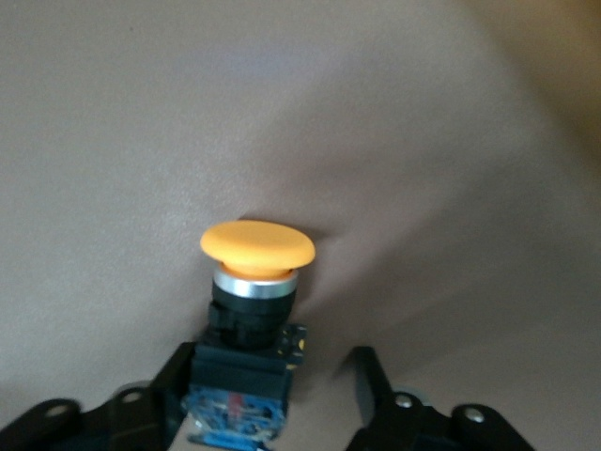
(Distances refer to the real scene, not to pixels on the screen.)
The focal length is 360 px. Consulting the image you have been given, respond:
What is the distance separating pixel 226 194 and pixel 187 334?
0.208ft

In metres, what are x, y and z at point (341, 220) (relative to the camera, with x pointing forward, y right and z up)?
(0.142, 0.015, 0.003)

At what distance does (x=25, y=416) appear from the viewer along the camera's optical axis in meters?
0.102

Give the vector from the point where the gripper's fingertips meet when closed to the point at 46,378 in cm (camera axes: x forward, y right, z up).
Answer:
(0.1, -10.7, -1.0)

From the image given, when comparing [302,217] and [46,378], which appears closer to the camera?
[302,217]

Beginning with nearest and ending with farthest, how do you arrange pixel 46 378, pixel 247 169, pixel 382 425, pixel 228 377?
1. pixel 382 425
2. pixel 228 377
3. pixel 247 169
4. pixel 46 378

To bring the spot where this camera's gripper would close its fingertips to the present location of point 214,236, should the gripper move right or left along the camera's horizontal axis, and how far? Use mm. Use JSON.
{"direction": "left", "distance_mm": 18}

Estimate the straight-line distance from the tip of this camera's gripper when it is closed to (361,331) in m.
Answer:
0.041

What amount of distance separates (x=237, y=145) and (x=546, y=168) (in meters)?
0.116

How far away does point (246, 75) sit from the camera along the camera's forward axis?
5.39 inches

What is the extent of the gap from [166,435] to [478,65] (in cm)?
16.7

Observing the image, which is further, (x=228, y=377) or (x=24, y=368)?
(x=24, y=368)

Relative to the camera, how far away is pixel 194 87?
0.139 meters

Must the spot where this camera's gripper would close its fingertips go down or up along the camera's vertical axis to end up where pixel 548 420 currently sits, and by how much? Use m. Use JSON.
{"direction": "down", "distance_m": 0.019}

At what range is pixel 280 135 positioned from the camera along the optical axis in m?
0.139

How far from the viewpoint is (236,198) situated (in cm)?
14.5

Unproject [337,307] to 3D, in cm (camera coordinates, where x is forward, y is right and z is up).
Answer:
(14.8, 1.4, -3.3)

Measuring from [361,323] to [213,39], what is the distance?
0.125 metres

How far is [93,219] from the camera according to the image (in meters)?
0.151

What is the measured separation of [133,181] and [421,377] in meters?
0.143

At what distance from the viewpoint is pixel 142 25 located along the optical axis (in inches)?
5.41

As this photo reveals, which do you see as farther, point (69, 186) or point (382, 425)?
point (69, 186)

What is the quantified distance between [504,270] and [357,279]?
0.057 metres

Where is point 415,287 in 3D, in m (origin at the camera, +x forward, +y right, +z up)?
(0.144, 0.045, -0.024)

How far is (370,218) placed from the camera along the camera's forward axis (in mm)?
141

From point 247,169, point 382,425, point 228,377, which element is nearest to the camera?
point 382,425

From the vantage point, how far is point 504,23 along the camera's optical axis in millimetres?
126
